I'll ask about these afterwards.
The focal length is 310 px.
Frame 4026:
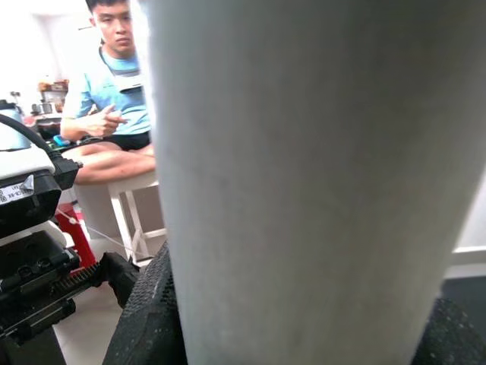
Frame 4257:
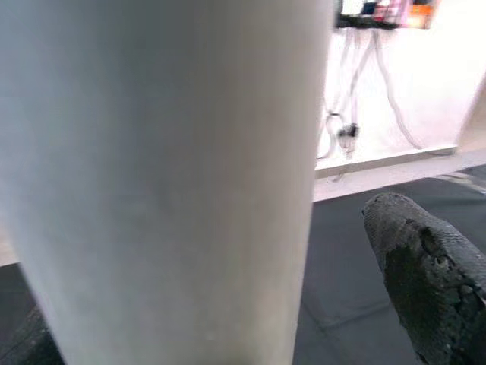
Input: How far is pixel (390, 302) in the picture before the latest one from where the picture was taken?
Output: 4.1 cm
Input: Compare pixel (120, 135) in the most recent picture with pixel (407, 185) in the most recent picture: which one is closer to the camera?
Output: Pixel (120, 135) in the most recent picture
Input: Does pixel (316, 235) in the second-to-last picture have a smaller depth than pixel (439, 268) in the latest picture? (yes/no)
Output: Yes
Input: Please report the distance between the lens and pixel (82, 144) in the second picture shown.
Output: 3.0 cm
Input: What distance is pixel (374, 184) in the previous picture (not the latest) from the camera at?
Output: 3.3 cm
